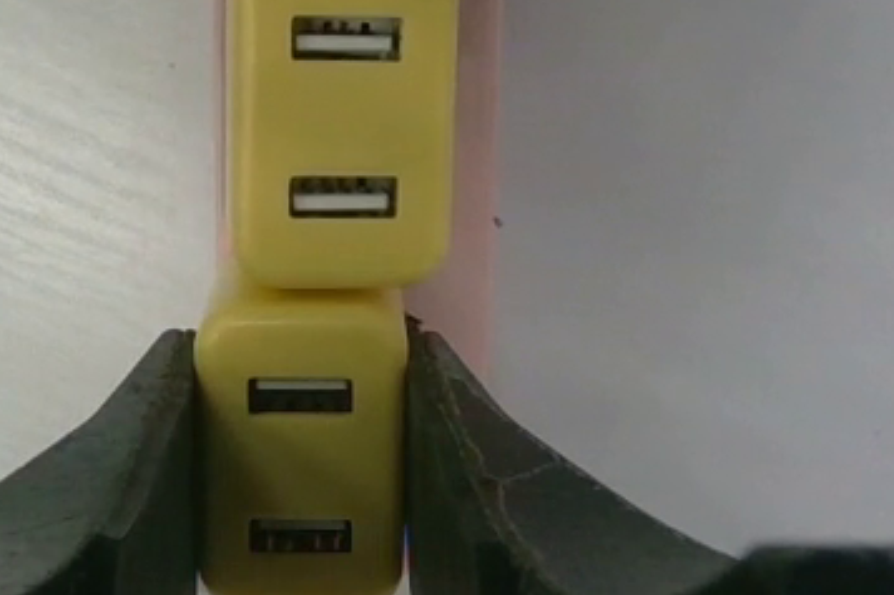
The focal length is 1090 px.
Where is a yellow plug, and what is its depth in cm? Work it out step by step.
Pixel: (345, 3)
Opposite edges: (229, 112), (453, 112)
Size in pixels = 453 - 229 = 224 px
Real size: about 2.5 cm
Distance from the camera = focal length * real size / size in pixels = 1090 * 2.5 / 224 = 12.2 cm
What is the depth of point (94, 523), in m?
0.082
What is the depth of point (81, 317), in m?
0.202
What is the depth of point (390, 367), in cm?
12.9
